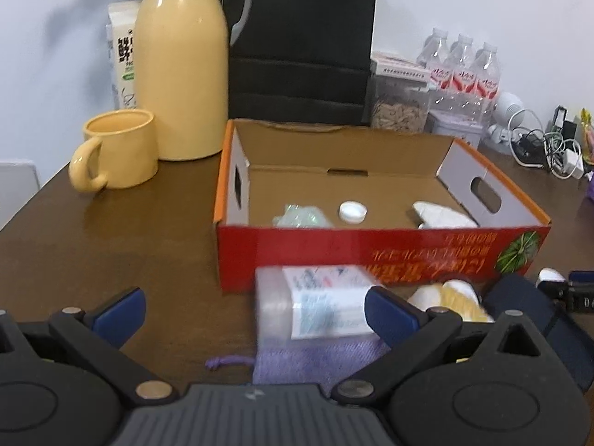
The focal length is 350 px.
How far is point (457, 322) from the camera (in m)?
0.083
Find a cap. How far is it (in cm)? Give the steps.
Pixel: (353, 211)
Opposite edges: (338, 212), (367, 212)
Size in the image = 367 - 338 = 29 px
Actual size: about 3.2 cm
Distance = focal length * actual size / size in the image = 350 * 3.2 / 29 = 38.6 cm
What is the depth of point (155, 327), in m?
0.241
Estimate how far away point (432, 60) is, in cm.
57.2
